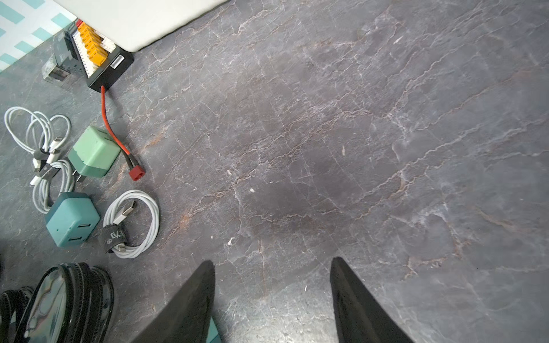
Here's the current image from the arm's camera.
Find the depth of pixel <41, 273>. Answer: 24.5 centimetres
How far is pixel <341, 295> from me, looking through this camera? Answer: 7.4 centimetres
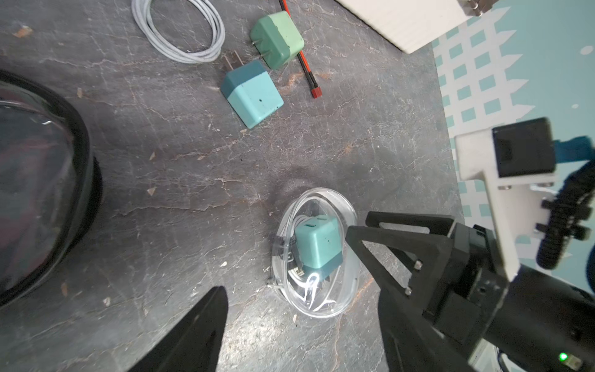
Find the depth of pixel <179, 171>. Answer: 16.5 centimetres
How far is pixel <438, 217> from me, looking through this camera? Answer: 19.6 centimetres
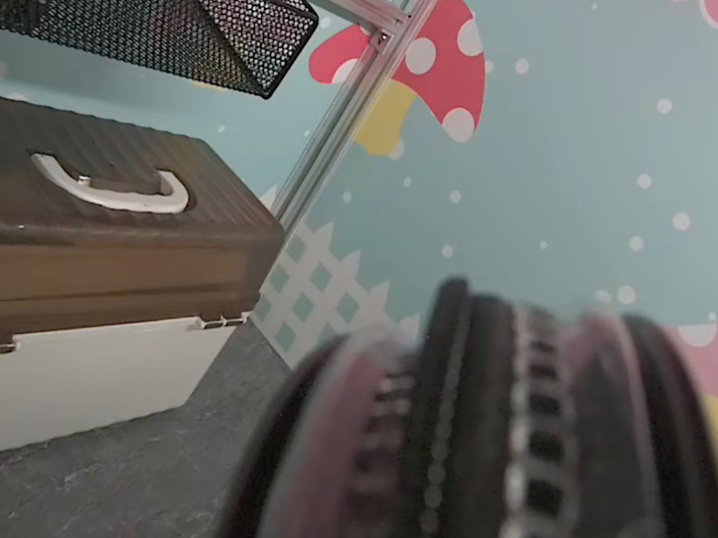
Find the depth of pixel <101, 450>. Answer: 67.0 centimetres
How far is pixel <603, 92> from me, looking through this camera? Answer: 72.3 centimetres
